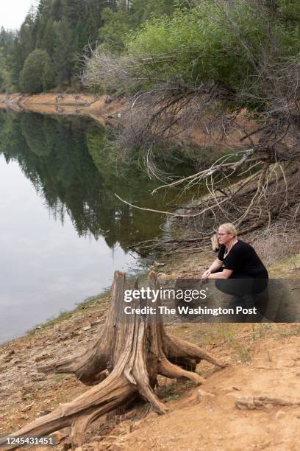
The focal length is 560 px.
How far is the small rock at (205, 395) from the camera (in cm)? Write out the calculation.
Edges: (196, 395), (215, 395)
Actual size: about 15.8 cm
Size in the image = 215 - 196 = 19 px
Depth = focal length * actual size / size in the image = 560 * 15.8 / 19 = 465.7 cm
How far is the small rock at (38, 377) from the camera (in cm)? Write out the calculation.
Edges: (31, 377), (46, 378)
Actual size: about 22.3 cm
Size in the image = sqrt((46 - 31)^2 + (378 - 377)^2) = 15 px
Depth = focal length * actual size / size in the image = 560 * 22.3 / 15 = 832.5 cm
